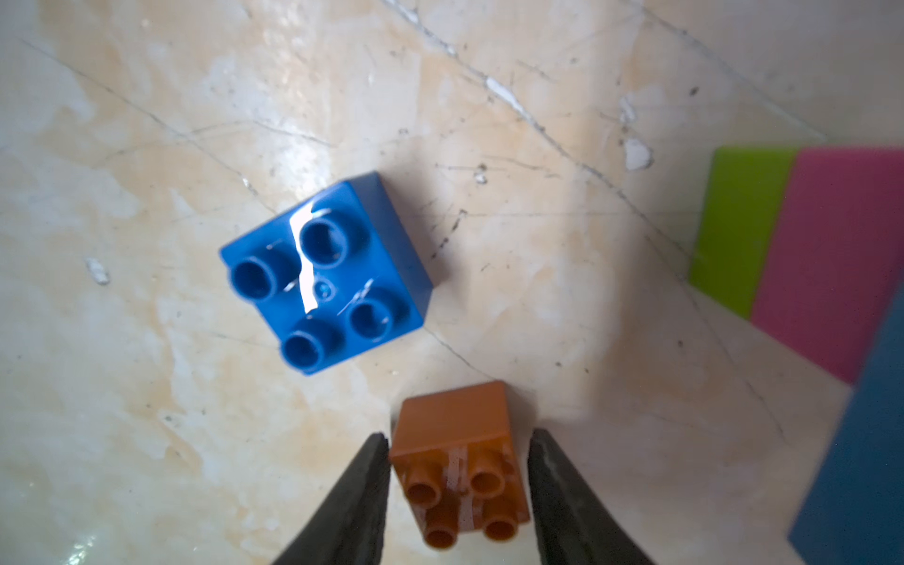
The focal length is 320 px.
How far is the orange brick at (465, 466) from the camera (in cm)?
8.1
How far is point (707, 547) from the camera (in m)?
0.12
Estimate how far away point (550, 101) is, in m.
0.07
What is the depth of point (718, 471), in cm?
10.5
